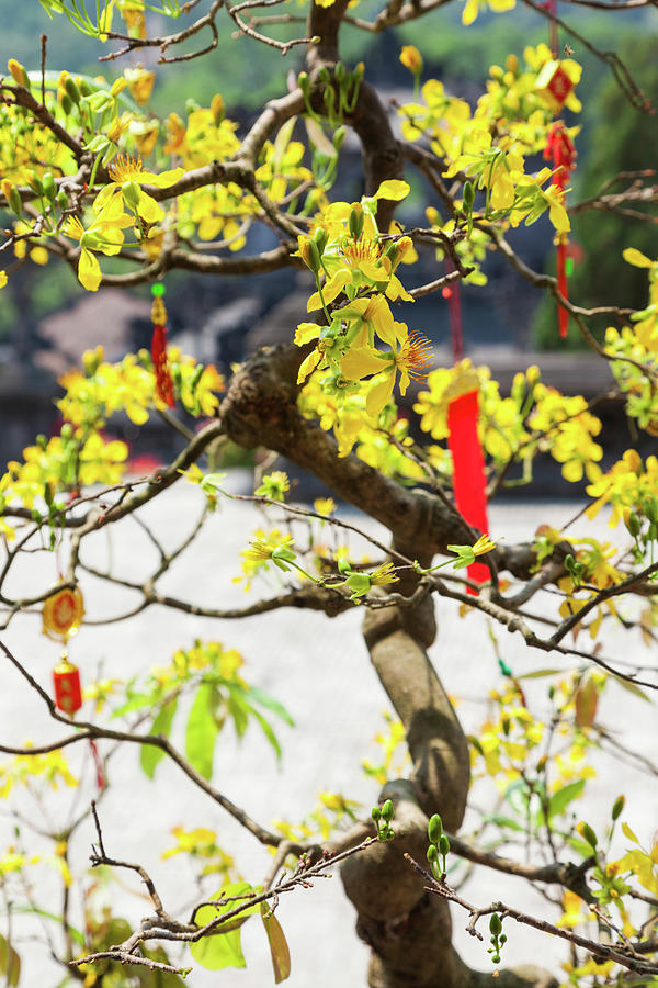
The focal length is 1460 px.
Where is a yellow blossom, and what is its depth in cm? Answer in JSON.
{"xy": [136, 180], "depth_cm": 62.1}
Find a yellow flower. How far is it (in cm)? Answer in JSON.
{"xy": [98, 238], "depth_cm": 60.7}
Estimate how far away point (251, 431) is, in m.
0.810
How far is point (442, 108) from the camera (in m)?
0.899
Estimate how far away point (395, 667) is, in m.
0.887
